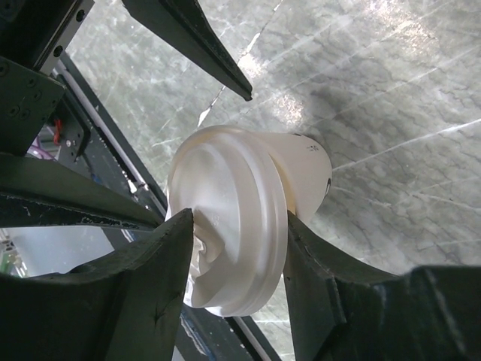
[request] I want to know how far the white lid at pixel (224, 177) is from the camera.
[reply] about 130 millimetres
